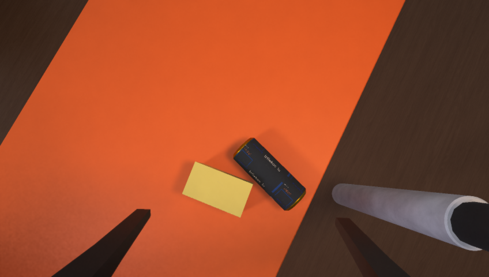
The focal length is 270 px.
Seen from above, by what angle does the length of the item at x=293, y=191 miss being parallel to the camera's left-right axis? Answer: 45 deg
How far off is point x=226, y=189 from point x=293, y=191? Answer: 4.3 in
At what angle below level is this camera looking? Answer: 82 deg
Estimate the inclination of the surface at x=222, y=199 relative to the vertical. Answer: 90 deg
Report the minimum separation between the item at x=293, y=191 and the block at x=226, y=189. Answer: 0.2 in
